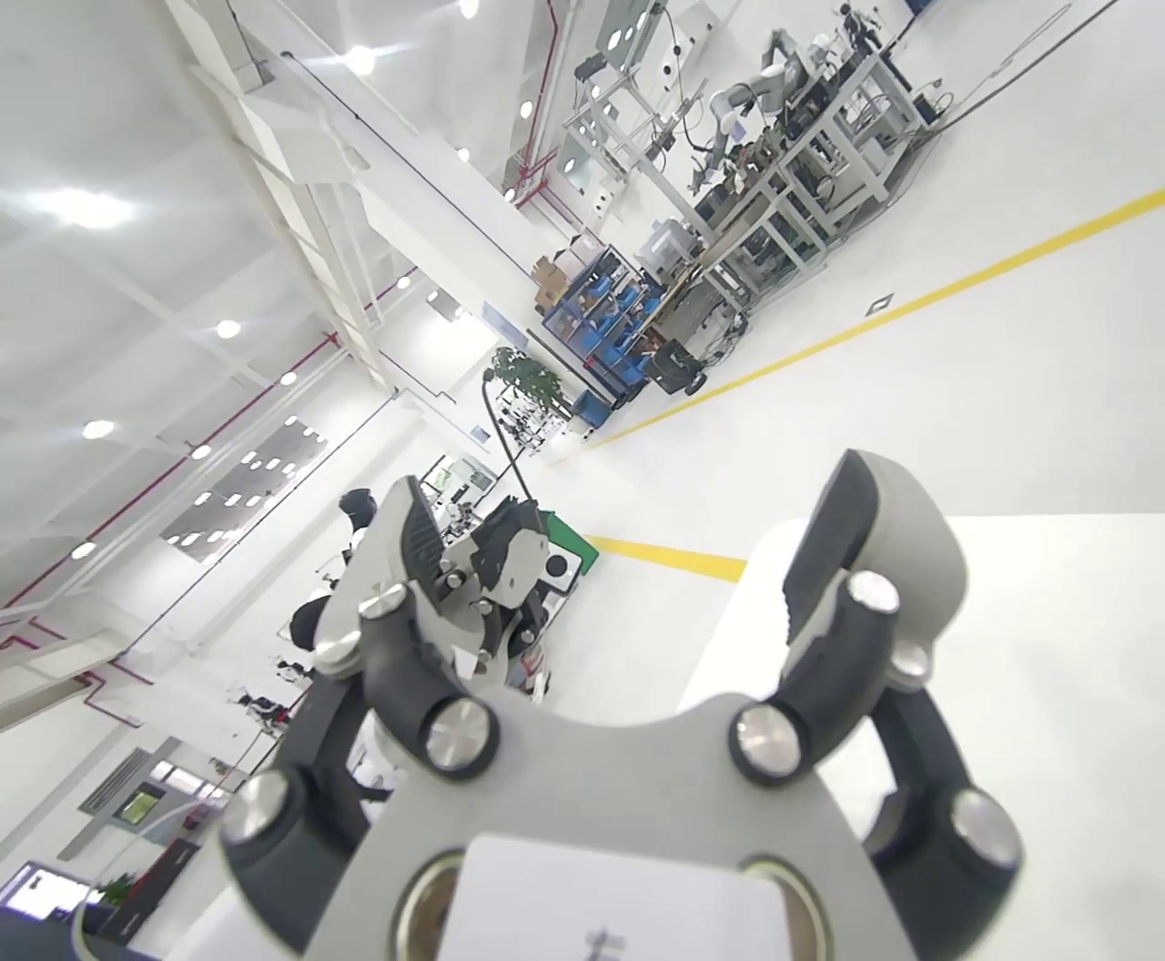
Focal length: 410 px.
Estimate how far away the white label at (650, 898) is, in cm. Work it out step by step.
Physical span ≈ 3.6 cm
Edges: (454, 898), (782, 898)
Span in pixels = 782 − 454 = 328 px
Distance from the camera = focal length × physical span / span in pixels = 410 × 3.6 / 328 = 4.5 cm
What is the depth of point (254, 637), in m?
5.56
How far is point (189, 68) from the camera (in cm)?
347.6
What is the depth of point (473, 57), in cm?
509.7
